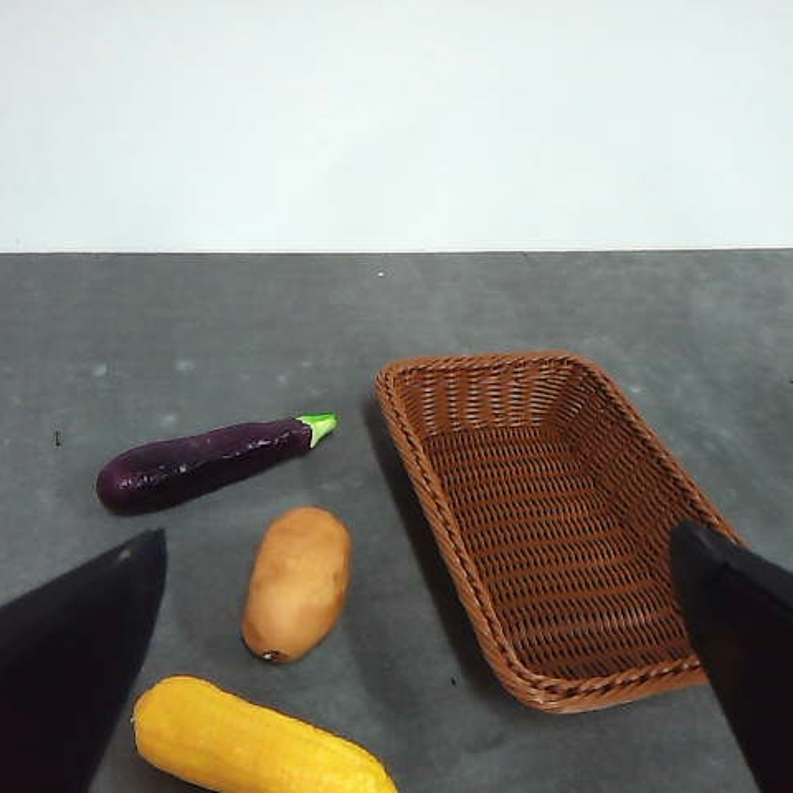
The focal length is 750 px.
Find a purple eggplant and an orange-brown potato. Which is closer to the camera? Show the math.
Purple eggplant: at (161, 474), depth ≈ 48.5 cm
Orange-brown potato: at (299, 579), depth ≈ 41.2 cm
Comparison: 41.2 < 48.5
Answer: orange-brown potato
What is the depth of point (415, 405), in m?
0.594
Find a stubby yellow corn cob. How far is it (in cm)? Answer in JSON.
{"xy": [227, 744], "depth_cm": 34.9}
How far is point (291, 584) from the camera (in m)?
0.410
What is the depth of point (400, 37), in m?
0.714
